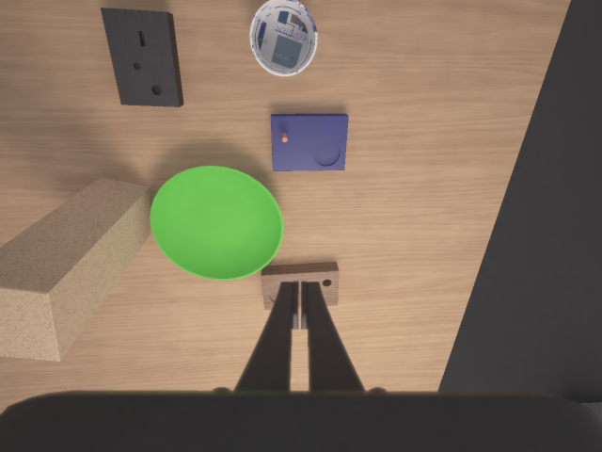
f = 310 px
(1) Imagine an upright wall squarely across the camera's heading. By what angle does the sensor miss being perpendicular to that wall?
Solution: 29 deg
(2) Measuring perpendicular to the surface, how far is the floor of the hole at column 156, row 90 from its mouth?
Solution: 0.7 cm
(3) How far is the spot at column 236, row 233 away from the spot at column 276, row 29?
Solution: 24.8 cm
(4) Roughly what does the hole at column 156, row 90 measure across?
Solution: 1.0 cm
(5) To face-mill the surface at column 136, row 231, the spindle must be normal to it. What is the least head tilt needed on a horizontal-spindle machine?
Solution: 0 deg
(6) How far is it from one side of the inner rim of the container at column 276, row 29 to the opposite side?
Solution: 5.7 cm
